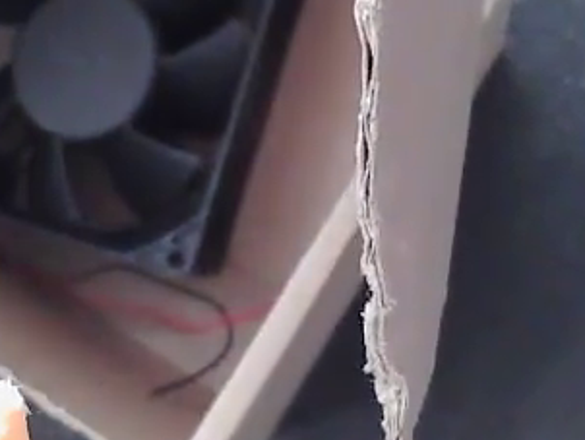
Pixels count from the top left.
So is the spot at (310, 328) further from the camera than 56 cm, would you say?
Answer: no
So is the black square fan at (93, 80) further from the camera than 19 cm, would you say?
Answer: yes
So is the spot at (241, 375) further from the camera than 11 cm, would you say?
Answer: yes
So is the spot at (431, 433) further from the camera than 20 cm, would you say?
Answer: yes
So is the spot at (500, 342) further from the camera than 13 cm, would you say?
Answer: yes
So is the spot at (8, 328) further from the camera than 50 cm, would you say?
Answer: no
